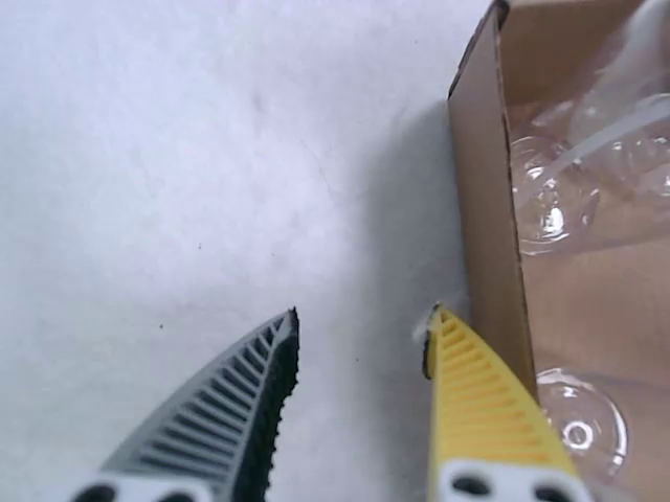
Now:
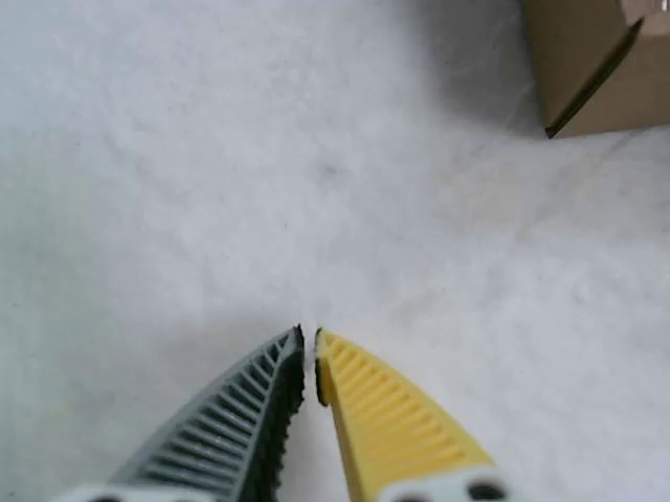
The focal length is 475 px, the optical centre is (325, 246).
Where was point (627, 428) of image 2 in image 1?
out of view
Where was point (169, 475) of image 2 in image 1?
on the gripper
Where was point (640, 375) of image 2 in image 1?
out of view
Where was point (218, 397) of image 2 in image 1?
on the gripper
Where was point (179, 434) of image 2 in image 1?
on the gripper
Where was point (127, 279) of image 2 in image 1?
out of view
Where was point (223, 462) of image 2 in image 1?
on the gripper
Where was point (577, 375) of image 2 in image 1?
out of view
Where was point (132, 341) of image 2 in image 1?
out of view
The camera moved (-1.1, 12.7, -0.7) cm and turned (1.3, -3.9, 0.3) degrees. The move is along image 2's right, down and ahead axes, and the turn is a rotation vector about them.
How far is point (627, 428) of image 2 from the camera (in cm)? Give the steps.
Match in image 1: out of view, so can't triangulate
Depth by eye ≈ 17.5 cm
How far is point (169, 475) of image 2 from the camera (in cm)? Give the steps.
Match in image 1: it moves with the camera, so can't triangulate
Depth by eye ≈ 7.9 cm
